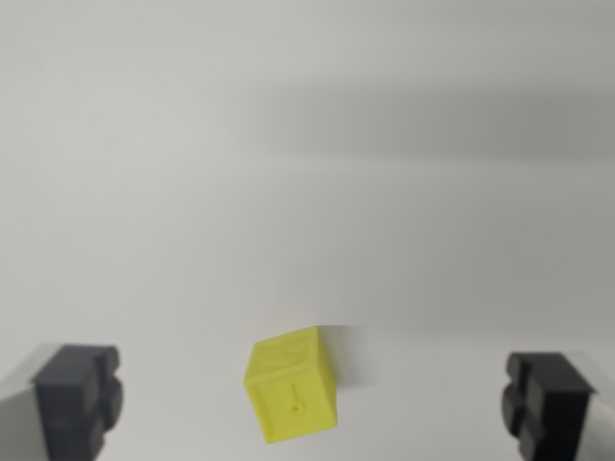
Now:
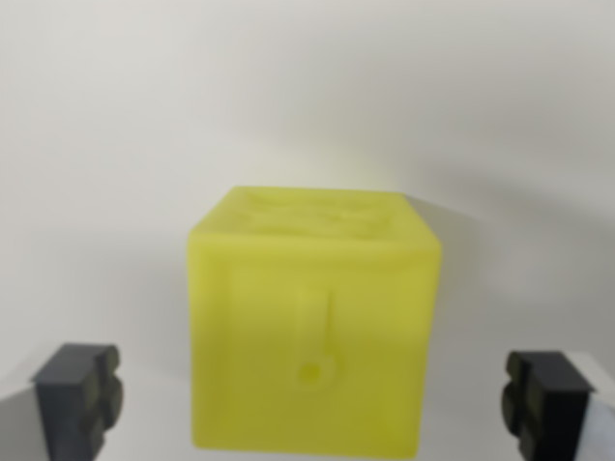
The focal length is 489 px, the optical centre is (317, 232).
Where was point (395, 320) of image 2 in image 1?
[312, 385]
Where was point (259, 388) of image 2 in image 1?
[280, 418]
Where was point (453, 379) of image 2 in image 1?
[367, 387]
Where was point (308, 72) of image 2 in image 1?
[265, 297]
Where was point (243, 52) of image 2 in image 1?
[240, 299]
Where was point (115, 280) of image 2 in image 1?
[222, 391]
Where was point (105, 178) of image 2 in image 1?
[206, 356]
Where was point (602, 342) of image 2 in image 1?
[420, 353]
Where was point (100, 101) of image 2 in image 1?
[196, 332]
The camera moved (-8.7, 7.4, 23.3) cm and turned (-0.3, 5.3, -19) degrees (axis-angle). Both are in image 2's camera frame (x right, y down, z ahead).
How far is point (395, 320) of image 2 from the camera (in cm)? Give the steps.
In image 1: (312, 385)
Lens distortion: small
Without the rotation = (312, 385) rotated by (0.3, -5.3, 19) degrees = (218, 366)
Shift in x = 218 - 395 = -177 px
Pixels from centre = 218 - 317 = -99 px
Depth = (focal length * move right - pixels from centre * move ahead) / shift = (489 * (-8.7) - (-99) * 23.3) / (-177) = (-4254.3 - (-2306.7)) / (-177) = -1947.6 / (-177) = 11.0 cm
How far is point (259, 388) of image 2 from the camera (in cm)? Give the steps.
In image 1: (280, 418)
Lens distortion: small
Without the rotation = (280, 418) rotated by (0.3, -5.3, 19) degrees = (176, 388)
Shift in x = 176 - 259 = -83 px
Pixels from centre = 176 - 317 = -141 px
Depth = (focal length * move right - pixels from centre * move ahead) / shift = (489 * (-8.7) - (-141) * 23.3) / (-83) = (-4254.3 - (-3285.3)) / (-83) = -969 / (-83) = 11.7 cm
